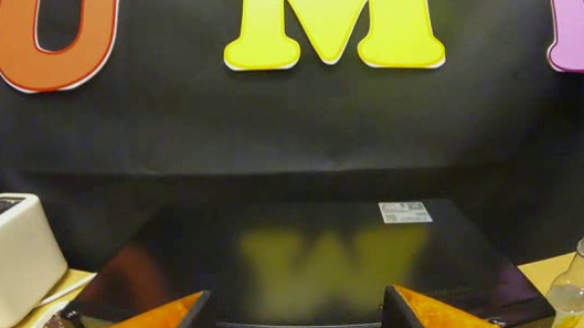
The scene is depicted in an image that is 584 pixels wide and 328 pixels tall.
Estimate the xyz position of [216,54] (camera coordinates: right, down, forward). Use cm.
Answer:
(-10.4, -17.0, 45.6)

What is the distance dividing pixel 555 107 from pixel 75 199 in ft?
2.72

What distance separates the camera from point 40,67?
1.452 ft

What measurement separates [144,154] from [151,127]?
46mm

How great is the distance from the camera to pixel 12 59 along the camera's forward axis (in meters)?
0.43

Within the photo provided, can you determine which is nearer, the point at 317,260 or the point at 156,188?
the point at 317,260

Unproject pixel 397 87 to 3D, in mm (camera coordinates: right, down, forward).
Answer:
(150, -122, 472)

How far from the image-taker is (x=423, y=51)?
45.9cm

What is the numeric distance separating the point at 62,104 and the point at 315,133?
15.55 inches

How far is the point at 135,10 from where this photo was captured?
43.4 cm

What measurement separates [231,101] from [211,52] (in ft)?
0.27

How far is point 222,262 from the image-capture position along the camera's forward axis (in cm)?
23.7

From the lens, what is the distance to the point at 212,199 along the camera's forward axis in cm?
49.9

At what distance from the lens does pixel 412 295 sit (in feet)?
0.43

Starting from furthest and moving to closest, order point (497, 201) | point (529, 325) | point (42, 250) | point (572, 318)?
point (497, 201) → point (42, 250) → point (572, 318) → point (529, 325)

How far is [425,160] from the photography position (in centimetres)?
49.7

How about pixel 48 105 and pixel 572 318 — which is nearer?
pixel 572 318

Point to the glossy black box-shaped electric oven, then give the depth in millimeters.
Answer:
(306, 263), 233 millimeters
